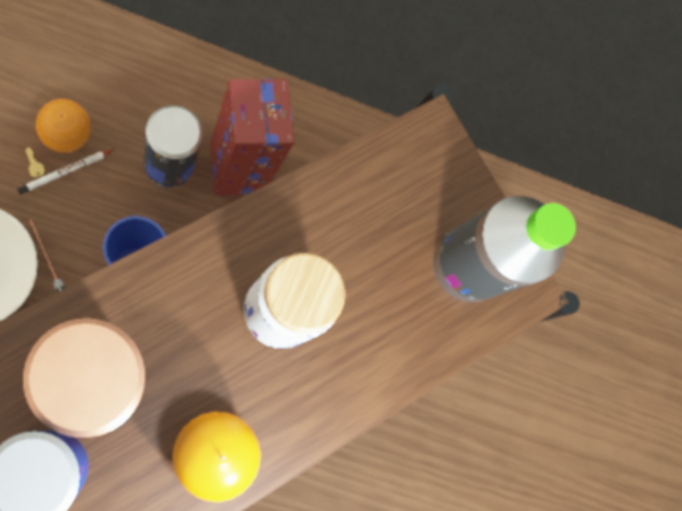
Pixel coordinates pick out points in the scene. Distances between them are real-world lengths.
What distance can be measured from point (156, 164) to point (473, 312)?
457 mm

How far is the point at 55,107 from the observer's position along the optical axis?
926 mm

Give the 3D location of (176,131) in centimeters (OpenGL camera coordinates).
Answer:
(-19.3, 14.6, -89.7)

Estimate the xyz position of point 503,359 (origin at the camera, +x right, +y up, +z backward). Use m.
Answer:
(0.224, -0.144, -1.083)

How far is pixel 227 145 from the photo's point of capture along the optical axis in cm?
89.0

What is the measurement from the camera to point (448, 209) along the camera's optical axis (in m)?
0.68

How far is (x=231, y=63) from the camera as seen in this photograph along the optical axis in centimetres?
106.6

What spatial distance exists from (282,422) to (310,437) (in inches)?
1.02

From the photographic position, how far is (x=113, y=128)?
3.285 feet

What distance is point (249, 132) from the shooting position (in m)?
0.84

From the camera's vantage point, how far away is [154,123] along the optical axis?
2.926 feet

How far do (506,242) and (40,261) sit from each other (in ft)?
2.04

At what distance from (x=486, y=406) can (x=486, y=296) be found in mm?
464

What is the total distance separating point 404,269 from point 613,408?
0.60 m

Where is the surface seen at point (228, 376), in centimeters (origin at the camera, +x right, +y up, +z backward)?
(-8.8, -9.5, -59.8)

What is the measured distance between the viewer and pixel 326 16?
6.252ft

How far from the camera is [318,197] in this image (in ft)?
2.13
